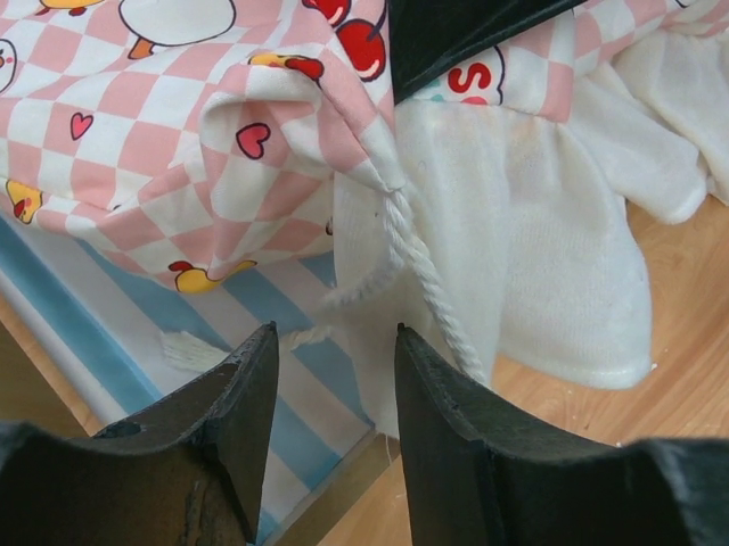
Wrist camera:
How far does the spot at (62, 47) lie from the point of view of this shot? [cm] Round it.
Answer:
It's 17 cm away.
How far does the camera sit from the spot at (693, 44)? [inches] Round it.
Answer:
It's 10 in away.
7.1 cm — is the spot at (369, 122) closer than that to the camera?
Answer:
No.
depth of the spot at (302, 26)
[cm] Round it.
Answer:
10 cm from the camera.
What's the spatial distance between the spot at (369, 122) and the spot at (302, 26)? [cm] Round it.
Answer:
Around 3 cm.
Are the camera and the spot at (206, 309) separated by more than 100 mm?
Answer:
Yes.
